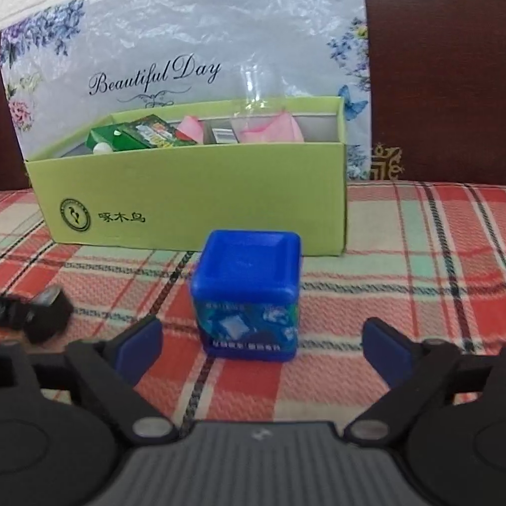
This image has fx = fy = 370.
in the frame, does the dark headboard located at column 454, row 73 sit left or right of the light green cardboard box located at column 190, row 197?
right
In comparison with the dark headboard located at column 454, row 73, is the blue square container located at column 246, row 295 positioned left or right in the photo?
left
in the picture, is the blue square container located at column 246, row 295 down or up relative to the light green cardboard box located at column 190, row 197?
down
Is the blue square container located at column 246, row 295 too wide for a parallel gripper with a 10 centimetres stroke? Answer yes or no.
No
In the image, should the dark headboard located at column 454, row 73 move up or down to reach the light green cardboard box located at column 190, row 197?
down
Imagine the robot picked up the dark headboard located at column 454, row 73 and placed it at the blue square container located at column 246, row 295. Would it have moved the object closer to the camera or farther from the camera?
closer
